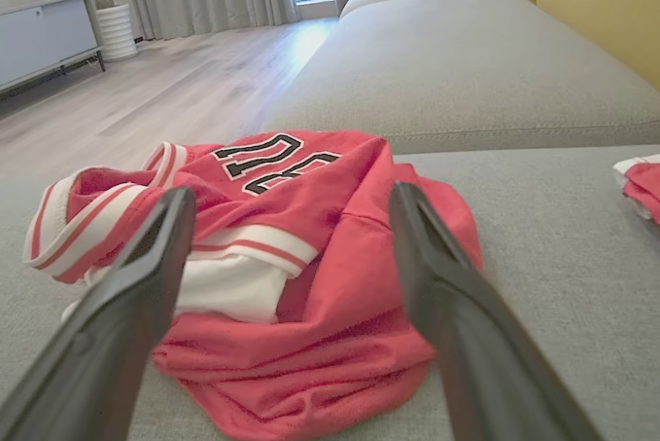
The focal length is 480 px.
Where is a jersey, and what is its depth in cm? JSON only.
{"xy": [295, 352], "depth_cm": 21.2}
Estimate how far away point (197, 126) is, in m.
1.80
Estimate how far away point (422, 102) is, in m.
0.63
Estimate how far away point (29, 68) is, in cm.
249.1
